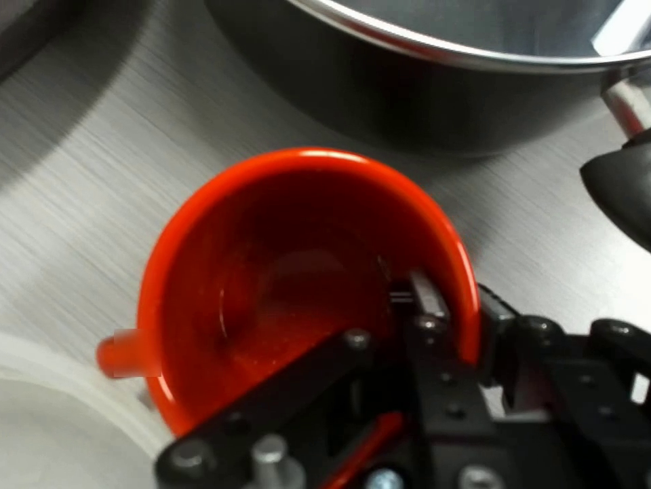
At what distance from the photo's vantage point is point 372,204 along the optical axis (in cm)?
16.3

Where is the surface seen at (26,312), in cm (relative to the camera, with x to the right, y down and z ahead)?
(-13.6, 3.1, 23.2)

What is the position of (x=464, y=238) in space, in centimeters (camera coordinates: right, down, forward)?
(6.7, -0.3, 23.6)

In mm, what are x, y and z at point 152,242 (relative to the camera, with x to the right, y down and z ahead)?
(-81, -1, 237)

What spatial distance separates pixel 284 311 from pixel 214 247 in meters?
0.05

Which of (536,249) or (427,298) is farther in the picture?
(536,249)

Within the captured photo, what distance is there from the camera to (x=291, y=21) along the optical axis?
14.8cm

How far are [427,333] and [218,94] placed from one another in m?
0.18

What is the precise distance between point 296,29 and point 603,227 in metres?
0.18

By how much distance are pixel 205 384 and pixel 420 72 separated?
11.7 centimetres

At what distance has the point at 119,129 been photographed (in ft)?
0.81

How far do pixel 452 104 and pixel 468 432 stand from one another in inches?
4.33

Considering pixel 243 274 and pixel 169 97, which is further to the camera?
pixel 169 97

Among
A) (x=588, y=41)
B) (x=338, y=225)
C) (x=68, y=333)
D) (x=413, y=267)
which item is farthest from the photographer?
(x=68, y=333)

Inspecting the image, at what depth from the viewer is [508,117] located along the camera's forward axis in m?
0.17

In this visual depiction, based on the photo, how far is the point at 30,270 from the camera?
0.23 metres

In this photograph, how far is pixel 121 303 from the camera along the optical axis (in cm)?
23.3

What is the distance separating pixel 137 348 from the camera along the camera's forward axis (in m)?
0.14

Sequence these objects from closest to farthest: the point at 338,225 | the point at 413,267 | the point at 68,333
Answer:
the point at 413,267 → the point at 338,225 → the point at 68,333

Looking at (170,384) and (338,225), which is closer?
(170,384)

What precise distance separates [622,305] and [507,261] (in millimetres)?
57

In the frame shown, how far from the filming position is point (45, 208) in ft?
0.79

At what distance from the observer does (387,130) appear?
19.4 cm
